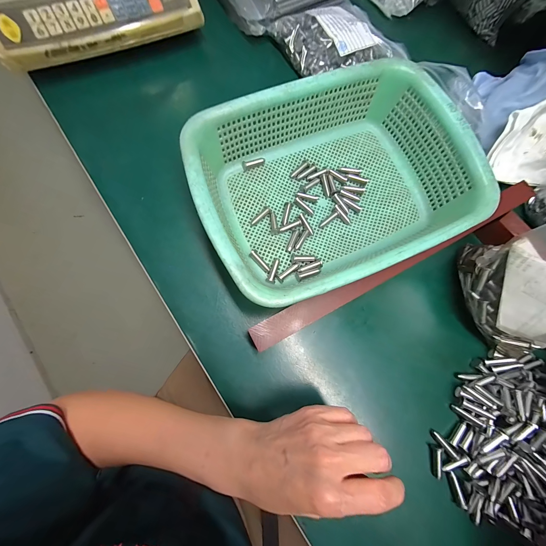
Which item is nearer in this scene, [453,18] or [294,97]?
[294,97]

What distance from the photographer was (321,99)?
0.286 meters

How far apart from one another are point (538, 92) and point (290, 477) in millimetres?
485

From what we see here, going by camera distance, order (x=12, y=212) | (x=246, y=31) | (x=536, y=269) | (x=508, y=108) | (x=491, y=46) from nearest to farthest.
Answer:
(x=536, y=269)
(x=508, y=108)
(x=246, y=31)
(x=491, y=46)
(x=12, y=212)

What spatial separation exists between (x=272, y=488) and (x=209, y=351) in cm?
13.4

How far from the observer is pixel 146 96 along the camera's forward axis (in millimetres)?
360

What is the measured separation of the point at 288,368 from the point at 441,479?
19.3cm

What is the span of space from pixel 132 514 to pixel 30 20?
54.8cm

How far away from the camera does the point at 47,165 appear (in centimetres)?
108.1

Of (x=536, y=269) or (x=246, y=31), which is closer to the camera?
(x=536, y=269)

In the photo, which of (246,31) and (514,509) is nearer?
(514,509)

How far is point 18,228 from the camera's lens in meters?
1.090

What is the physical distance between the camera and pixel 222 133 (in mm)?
269

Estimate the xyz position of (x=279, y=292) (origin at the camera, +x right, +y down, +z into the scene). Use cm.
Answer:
(0.6, 1.7, 21.5)

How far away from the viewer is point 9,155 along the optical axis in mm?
1012

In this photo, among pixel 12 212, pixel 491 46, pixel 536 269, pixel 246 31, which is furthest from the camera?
pixel 12 212

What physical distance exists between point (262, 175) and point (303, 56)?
0.198m

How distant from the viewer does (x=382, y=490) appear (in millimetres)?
159

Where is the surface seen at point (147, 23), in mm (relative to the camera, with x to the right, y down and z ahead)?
(-167, -330, 321)

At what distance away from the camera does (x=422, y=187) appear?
31.8cm

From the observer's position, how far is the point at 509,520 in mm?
235

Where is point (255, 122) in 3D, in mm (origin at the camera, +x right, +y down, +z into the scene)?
(-20, -172, 277)

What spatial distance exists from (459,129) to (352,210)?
0.136m
